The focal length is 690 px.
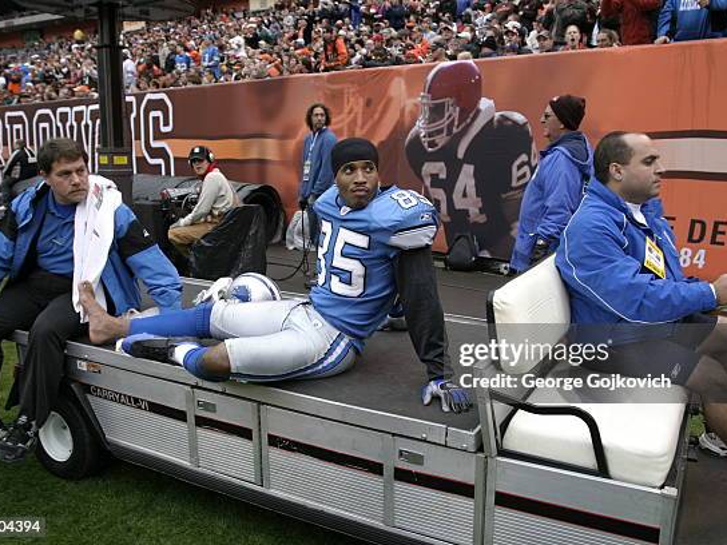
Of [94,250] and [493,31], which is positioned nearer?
[94,250]

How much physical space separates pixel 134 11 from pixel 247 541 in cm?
515

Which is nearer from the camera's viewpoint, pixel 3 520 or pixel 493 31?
pixel 3 520

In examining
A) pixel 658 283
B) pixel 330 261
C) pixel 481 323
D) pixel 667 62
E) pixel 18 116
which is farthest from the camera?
pixel 18 116

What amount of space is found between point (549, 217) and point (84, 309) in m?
2.71

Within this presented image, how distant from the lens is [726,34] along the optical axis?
6.94 meters

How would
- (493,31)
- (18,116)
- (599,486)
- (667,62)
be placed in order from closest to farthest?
1. (599,486)
2. (667,62)
3. (493,31)
4. (18,116)

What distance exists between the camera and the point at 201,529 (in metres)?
3.11

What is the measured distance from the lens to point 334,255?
3.06m

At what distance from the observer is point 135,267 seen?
3.69 meters

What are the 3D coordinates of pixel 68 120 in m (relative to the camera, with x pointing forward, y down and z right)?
(14.57, -3.20, -6.22)

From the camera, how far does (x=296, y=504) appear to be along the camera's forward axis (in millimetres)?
2806

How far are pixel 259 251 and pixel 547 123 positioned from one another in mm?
3581

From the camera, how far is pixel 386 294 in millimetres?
3034

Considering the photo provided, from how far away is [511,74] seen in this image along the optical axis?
25.3 ft

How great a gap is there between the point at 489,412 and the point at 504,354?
0.27 meters

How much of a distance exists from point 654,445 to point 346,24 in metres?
15.5

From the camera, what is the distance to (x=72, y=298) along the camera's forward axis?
3.57 m

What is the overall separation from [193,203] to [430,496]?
6798 mm

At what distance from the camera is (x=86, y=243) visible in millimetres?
3583

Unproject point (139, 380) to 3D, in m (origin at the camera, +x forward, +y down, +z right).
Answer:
(3.19, 0.50, -1.04)

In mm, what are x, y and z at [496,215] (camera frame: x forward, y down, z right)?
(7981, -661, 1548)

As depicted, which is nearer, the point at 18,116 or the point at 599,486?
the point at 599,486
